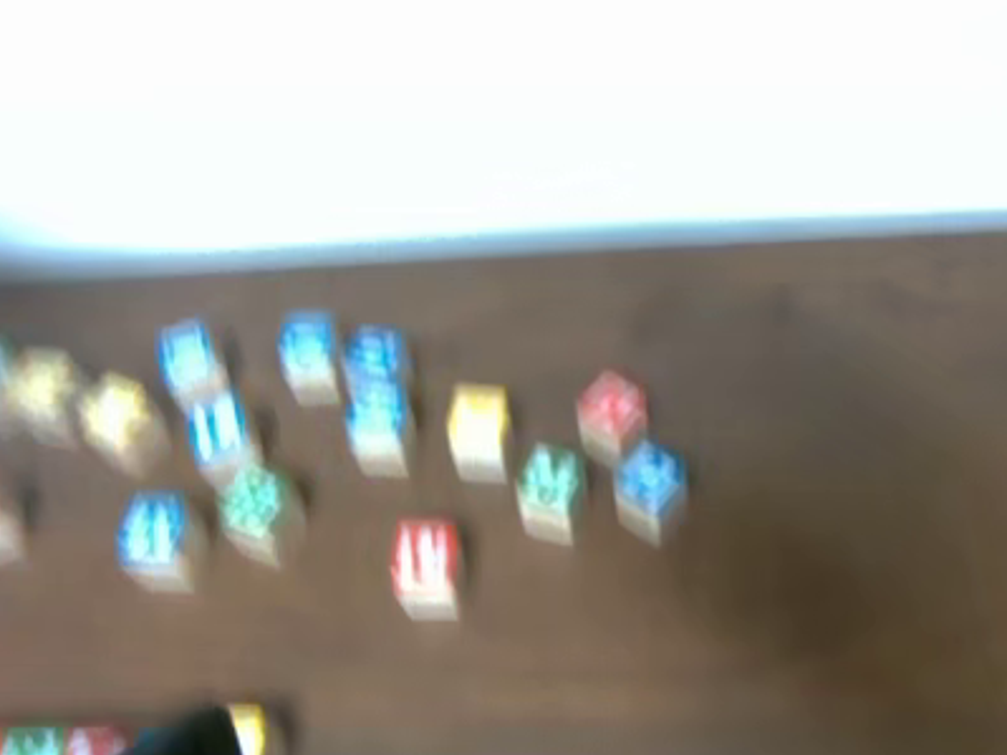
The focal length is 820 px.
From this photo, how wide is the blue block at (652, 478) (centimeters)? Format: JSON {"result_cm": 3.4}
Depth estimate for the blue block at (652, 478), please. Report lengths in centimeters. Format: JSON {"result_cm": 44.6}
